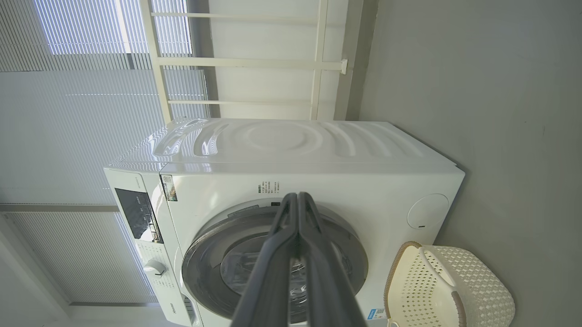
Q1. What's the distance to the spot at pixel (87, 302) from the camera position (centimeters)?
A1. 203.7

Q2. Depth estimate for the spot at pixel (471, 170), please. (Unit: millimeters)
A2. 493

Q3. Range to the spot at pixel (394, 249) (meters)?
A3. 0.573

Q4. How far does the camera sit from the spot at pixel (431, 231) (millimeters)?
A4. 554

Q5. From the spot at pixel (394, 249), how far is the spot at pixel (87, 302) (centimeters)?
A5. 289.7

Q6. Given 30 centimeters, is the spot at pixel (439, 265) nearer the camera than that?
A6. no

